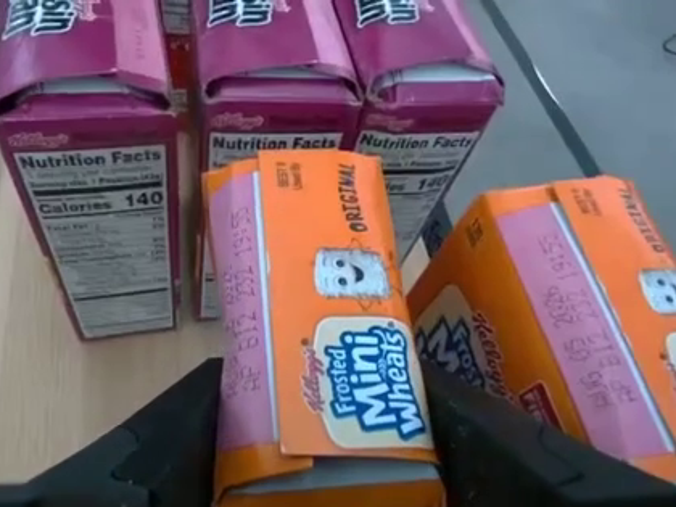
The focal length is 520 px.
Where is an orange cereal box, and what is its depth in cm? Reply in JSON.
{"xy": [327, 456], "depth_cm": 7.7}
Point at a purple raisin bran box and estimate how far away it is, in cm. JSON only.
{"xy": [79, 115], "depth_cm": 12.2}
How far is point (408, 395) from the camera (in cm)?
8.4
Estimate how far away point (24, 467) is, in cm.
32.5
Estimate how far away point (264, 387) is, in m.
0.084
